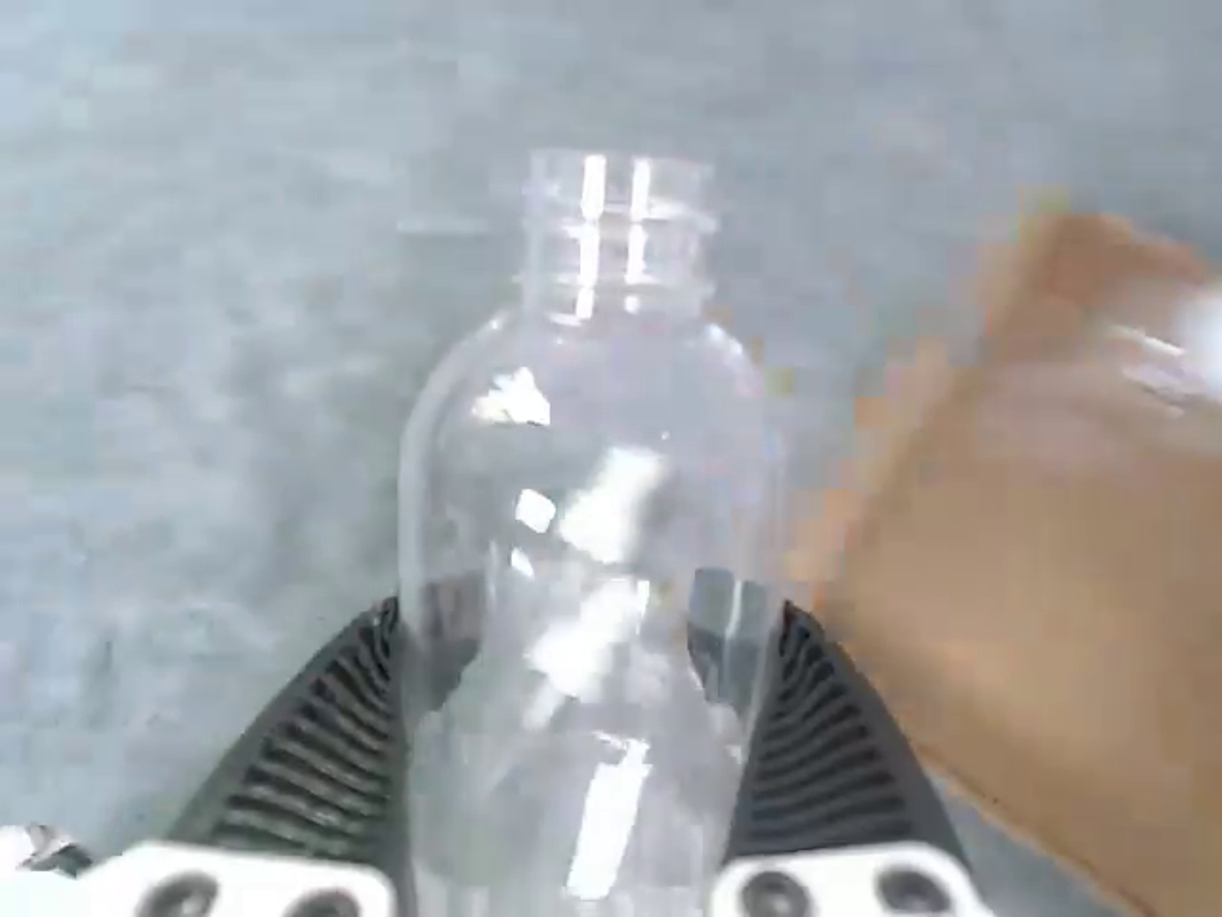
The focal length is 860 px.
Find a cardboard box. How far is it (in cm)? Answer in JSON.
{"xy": [1070, 572], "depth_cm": 27.7}
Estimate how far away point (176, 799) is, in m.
0.283
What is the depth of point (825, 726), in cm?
9.7
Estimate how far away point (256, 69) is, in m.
0.309
